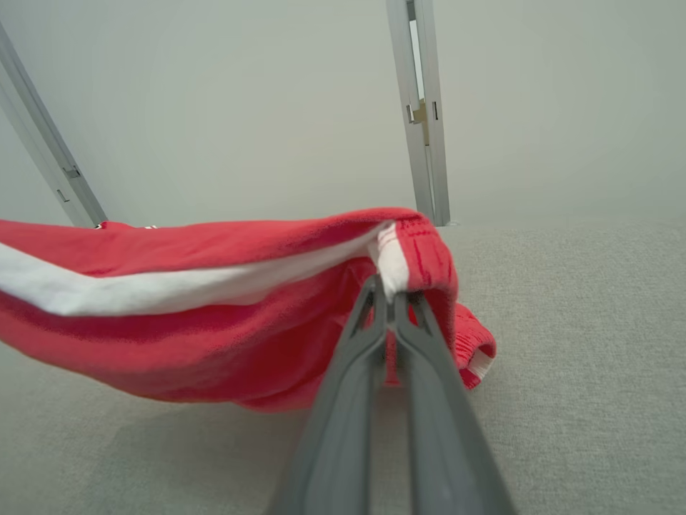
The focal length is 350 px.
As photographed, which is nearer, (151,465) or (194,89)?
(151,465)

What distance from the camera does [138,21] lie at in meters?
0.803

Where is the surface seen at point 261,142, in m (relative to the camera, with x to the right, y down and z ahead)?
(-0.190, -0.271, 0.855)

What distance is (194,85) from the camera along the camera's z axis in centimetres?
83.7

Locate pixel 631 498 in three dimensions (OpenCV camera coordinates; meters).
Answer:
(0.156, 0.131, 0.171)

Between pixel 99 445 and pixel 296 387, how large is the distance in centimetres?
25.3

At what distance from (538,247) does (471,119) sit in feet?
1.269

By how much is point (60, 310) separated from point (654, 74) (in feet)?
2.673

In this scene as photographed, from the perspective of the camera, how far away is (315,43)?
701 mm

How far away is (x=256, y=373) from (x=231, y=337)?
2.5 centimetres

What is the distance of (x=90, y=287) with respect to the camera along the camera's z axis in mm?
141

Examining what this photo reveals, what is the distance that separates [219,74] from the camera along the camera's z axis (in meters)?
0.803

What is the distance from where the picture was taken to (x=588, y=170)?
0.639m

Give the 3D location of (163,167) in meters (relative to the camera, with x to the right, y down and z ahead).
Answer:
(-0.480, -0.242, 0.994)

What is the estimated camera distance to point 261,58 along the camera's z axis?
0.752 meters

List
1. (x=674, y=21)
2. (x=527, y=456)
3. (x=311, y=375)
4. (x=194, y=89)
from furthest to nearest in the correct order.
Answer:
(x=194, y=89) > (x=674, y=21) > (x=527, y=456) > (x=311, y=375)

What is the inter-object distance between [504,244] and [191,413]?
36.6cm

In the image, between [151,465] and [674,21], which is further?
[674,21]

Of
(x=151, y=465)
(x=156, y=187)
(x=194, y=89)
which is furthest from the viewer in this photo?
(x=156, y=187)

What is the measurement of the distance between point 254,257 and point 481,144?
0.687m

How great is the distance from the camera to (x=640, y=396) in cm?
21.1

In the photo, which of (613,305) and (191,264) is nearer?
(191,264)

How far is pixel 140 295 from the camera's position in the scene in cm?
13.3
